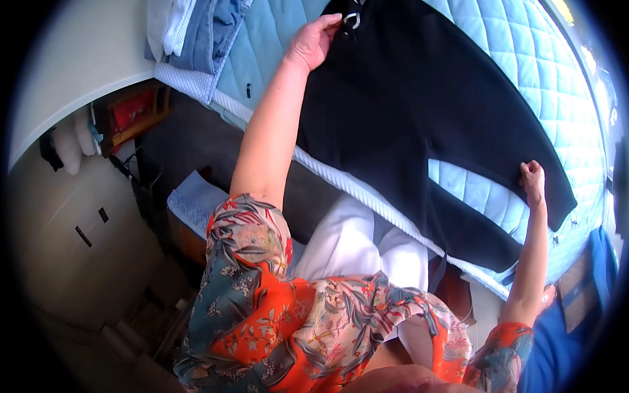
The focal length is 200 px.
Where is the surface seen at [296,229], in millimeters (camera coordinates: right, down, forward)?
(-115, 214, 1313)

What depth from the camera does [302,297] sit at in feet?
0.58

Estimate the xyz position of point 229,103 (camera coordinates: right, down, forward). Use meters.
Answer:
(-0.206, -0.221, 0.420)

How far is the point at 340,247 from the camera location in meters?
0.45

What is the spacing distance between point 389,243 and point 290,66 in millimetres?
541

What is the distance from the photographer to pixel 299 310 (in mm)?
168

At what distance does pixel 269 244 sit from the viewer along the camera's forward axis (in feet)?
0.65

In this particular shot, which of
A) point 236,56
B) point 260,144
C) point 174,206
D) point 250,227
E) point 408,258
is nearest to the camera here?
point 250,227

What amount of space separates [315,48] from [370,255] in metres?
0.43

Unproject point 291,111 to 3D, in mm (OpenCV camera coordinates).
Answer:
(-34, -120, 270)

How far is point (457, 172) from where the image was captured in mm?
352

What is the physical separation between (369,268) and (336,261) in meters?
0.07

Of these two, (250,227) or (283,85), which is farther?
(283,85)

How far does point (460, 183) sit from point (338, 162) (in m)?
0.28

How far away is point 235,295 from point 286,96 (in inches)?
9.94

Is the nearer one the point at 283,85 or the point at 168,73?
the point at 283,85

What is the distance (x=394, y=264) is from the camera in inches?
16.64

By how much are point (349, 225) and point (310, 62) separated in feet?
1.28

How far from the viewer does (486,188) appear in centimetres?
34.0

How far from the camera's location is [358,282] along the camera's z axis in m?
0.22

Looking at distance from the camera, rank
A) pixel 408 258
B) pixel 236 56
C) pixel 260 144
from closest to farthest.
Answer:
pixel 260 144 < pixel 236 56 < pixel 408 258

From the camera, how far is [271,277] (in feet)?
0.52

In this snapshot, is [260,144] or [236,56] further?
[236,56]
